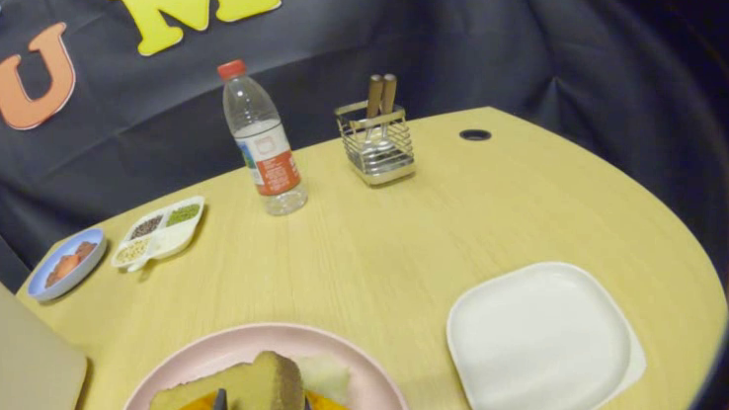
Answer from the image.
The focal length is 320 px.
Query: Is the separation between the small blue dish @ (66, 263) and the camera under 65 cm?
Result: Yes
